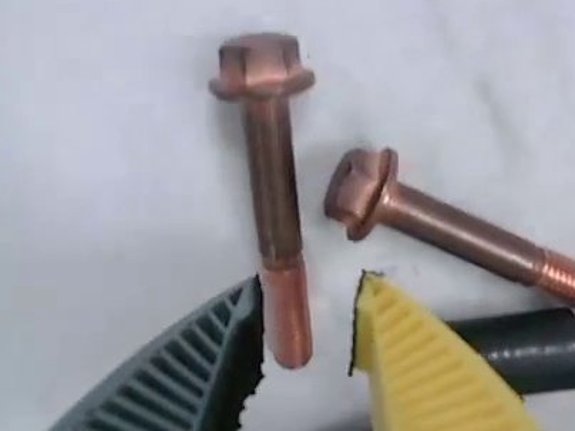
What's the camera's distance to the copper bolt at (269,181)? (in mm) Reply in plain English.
The camera is 138 millimetres from the copper bolt at (269,181).
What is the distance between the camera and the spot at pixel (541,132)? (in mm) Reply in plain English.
About 136 millimetres.
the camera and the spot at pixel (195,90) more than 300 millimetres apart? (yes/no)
no
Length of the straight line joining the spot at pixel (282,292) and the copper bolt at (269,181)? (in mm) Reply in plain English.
The distance is about 27 millimetres.
